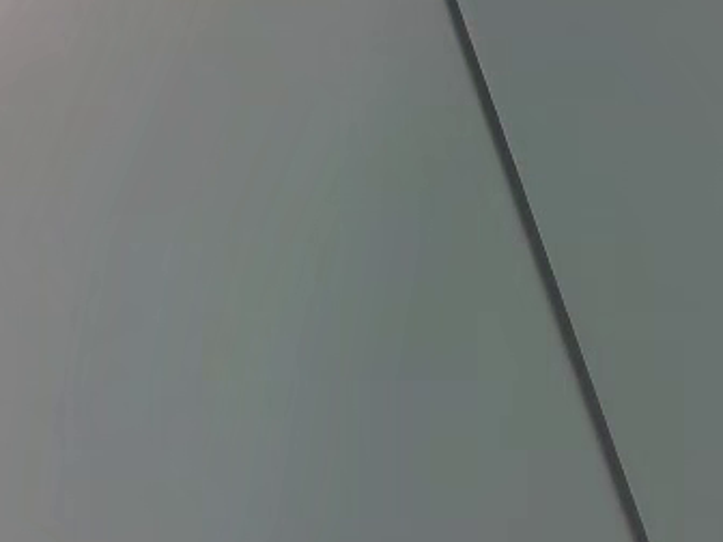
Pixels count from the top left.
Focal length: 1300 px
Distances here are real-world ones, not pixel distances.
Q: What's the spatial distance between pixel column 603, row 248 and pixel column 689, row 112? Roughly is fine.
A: 0.05 m
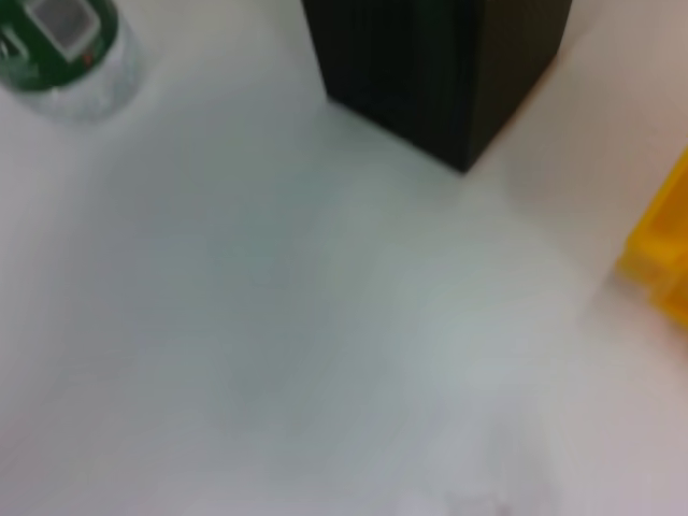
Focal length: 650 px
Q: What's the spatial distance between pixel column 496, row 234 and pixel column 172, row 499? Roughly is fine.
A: 0.15 m
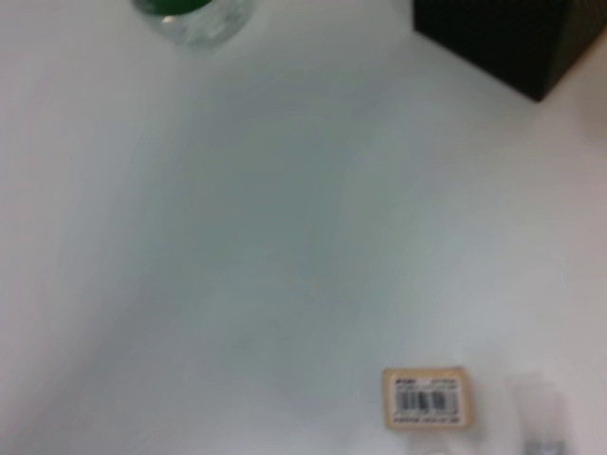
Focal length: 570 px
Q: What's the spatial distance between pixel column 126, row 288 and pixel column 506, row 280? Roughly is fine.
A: 0.17 m
